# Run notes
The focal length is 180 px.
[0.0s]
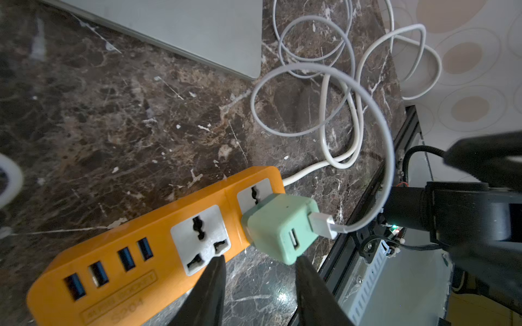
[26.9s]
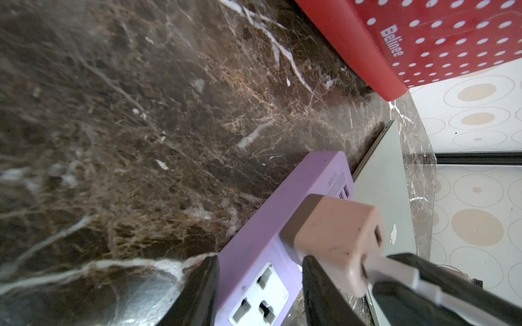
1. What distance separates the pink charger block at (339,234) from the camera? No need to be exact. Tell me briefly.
Maybe 4 inches.
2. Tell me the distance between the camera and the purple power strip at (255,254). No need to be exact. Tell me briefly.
4 inches, roughly.
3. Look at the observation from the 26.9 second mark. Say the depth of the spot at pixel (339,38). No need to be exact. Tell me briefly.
7 inches, roughly.
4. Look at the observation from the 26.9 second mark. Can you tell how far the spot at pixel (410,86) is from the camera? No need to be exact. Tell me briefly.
Roughly 10 inches from the viewpoint.
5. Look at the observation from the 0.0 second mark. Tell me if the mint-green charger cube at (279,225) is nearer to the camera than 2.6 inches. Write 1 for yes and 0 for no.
0
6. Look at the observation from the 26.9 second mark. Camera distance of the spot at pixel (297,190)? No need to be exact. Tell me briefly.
Maybe 6 inches.
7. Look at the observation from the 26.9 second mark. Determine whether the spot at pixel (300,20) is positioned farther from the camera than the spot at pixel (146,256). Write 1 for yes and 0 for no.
1
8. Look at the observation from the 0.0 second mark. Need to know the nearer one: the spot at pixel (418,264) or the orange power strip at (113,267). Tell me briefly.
Pretty sure it's the orange power strip at (113,267).
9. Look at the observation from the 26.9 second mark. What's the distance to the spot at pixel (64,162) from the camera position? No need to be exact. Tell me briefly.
It's about 3 inches away.
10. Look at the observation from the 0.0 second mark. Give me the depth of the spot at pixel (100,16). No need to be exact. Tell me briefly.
Approximately 4 inches.
